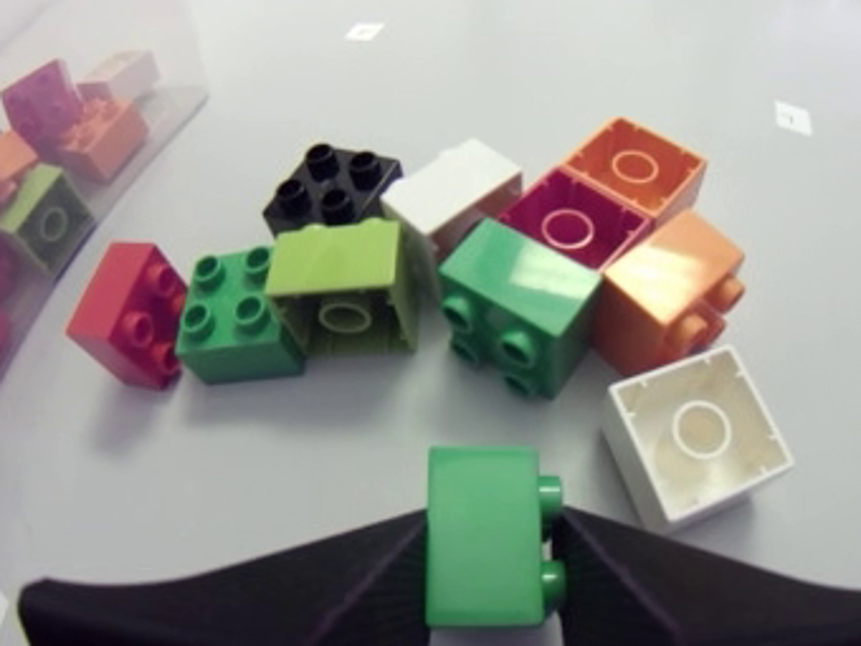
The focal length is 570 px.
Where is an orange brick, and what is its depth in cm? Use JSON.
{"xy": [672, 290], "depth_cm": 12.0}
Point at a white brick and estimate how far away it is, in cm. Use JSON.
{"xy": [695, 442], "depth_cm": 11.5}
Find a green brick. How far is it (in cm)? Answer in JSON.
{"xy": [484, 513], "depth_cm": 9.7}
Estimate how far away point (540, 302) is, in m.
0.119
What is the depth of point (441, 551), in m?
0.094
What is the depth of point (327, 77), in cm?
21.8
